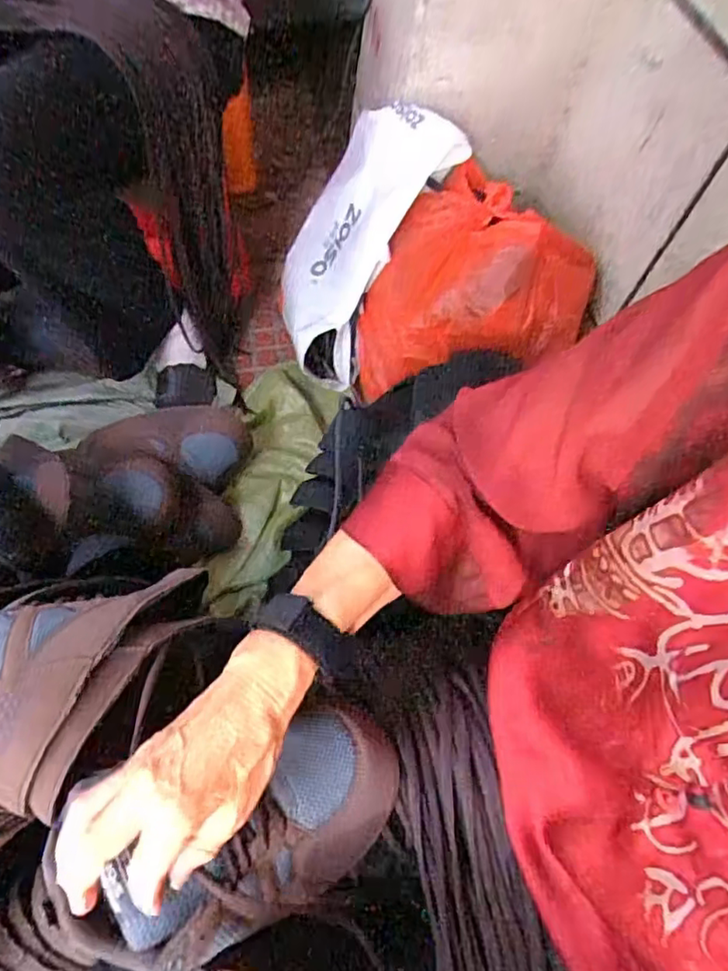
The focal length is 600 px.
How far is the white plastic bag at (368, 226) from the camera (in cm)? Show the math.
Opposite edges: (432, 110), (298, 365)
True size ≈ 40.9 cm
Size in the image = √((432 - 298)² + (365 - 110)²) = 288 px
Distance = focal length · true size / size in the image = 600 · 40.9 / 288 = 85.2 cm
